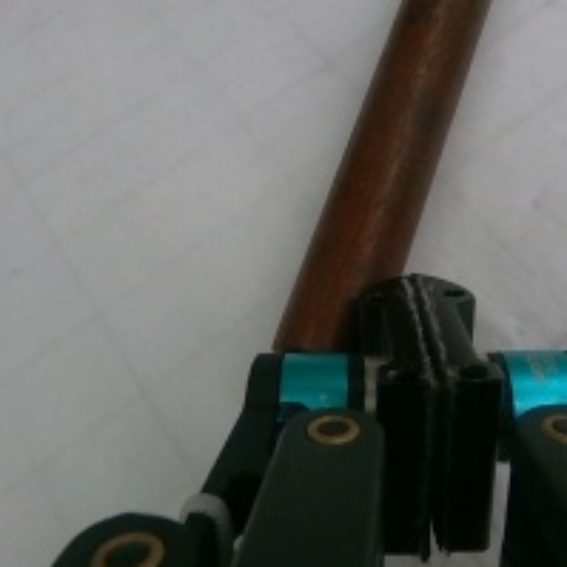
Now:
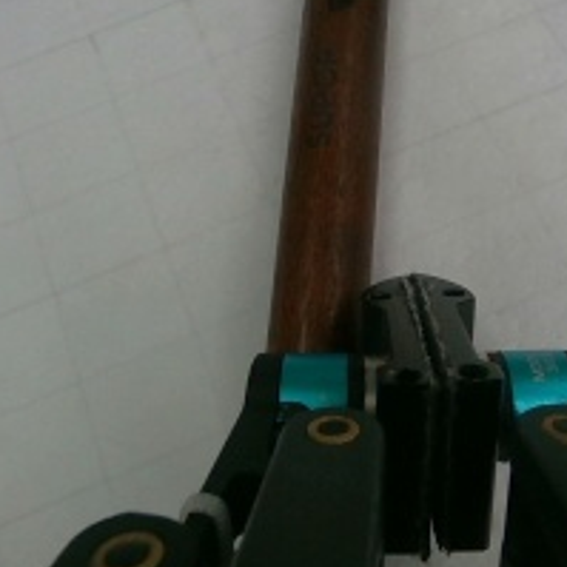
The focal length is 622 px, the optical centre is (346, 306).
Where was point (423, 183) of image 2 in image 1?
[75, 28]
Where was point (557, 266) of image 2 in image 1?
[182, 59]
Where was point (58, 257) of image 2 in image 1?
out of view
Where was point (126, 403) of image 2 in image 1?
out of view
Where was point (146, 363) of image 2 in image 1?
out of view
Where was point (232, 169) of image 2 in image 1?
out of view
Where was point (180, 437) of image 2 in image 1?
out of view
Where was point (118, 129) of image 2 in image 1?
out of view
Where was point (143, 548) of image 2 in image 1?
on the gripper
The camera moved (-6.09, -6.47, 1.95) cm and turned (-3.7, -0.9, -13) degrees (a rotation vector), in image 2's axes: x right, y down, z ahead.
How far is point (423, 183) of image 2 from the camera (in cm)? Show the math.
Same point in image 1: (75, 28)
Lens distortion: small
With the camera's turn undone = (75, 28) rotated by (3.7, 0.9, 13) degrees = (153, -75)
Parallax in x = 153 - 423 = -270 px
Pixels from centre = 153 - 346 = -193 px
Depth = (focal length · move right - pixels from centre · move ahead) / parallax = (622 · (-6.09) - (-193) · 1.95) / (-270) = (-3787.98 - (-376.35)) / (-270) = -3411.63 / (-270) = 12.6 cm
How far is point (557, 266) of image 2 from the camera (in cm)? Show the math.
Same point in image 1: (182, 59)
Lens distortion: small
With the camera's turn undone = (182, 59) rotated by (3.7, 0.9, 13) degrees = (253, -18)
Parallax in x = 253 - 557 = -304 px
Pixels from centre = 253 - 346 = -93 px
Depth = (focal length · move right - pixels from centre · move ahead) / parallax = (622 · (-6.09) - (-93) · 1.95) / (-304) = (-3787.98 - (-181.35)) / (-304) = -3606.63 / (-304) = 11.9 cm
